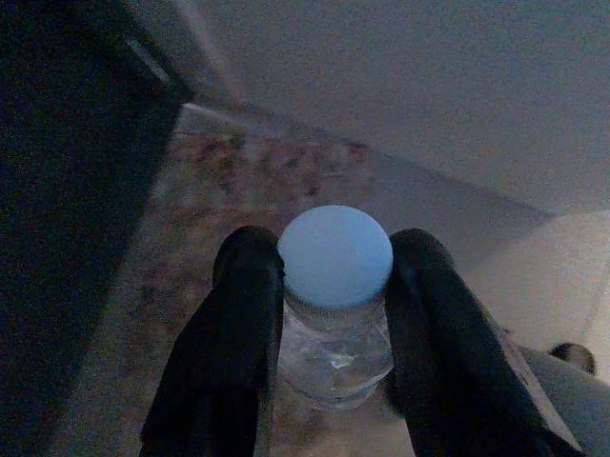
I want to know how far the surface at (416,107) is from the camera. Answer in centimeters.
about 45.1 cm

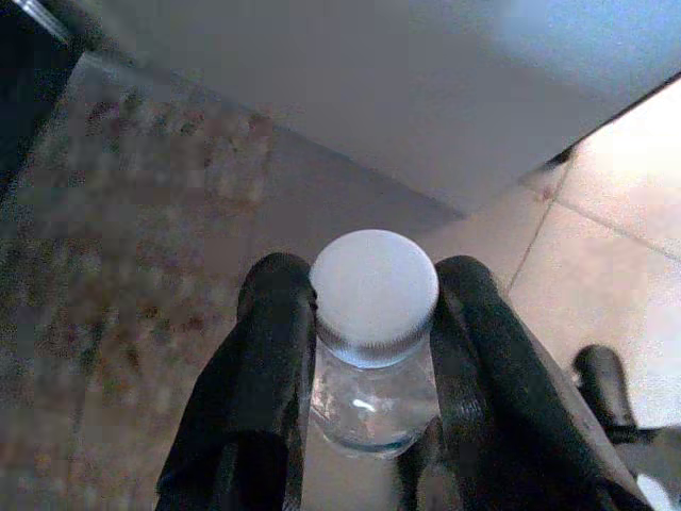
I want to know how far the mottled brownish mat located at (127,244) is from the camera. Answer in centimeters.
about 67.0 cm

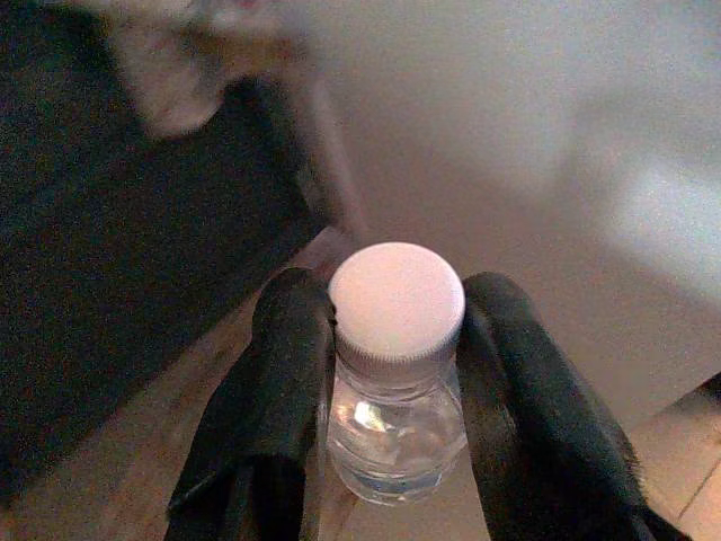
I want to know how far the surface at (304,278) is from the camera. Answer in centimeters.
about 9.0 cm

